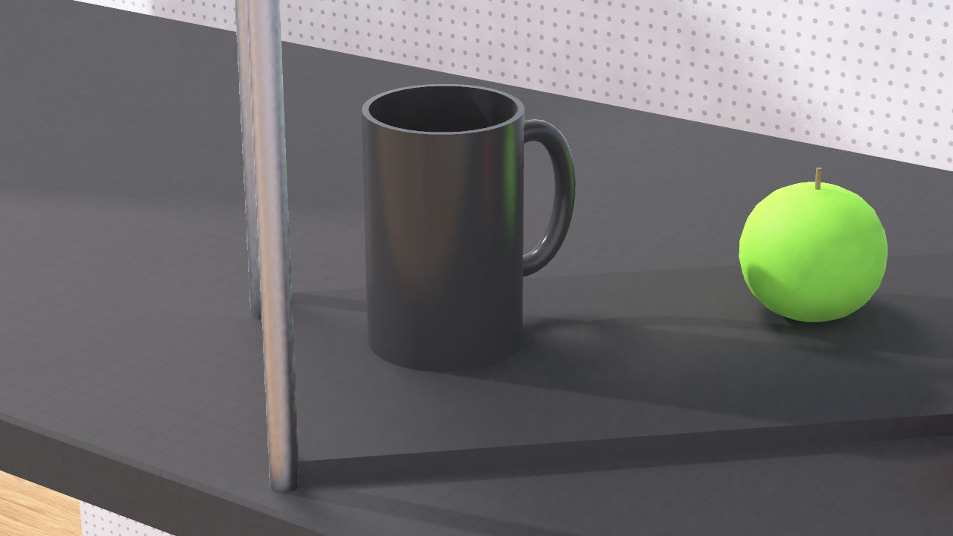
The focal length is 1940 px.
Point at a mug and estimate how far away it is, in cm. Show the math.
Location: (452, 223)
Edge pixels: (466, 85), (474, 368)
Size in pixels = √((474 - 466)² + (368 - 85)²) = 283 px
Physical size ≈ 13.0 cm
Depth = focal length · physical size / size in pixels = 1940 · 13.0 / 283 = 89.1 cm
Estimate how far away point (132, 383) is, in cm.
87.9
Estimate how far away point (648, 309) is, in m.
0.928
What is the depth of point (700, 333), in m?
0.903
